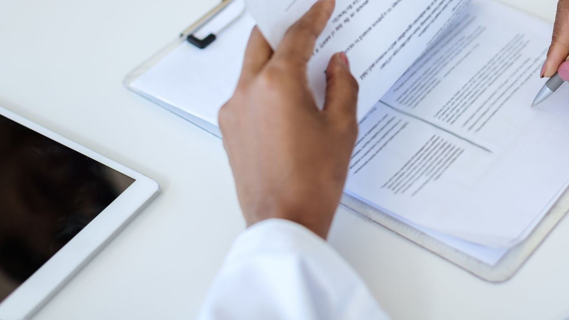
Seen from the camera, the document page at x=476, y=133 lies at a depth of 61.7cm.
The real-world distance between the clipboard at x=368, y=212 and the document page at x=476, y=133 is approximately 8.3cm.
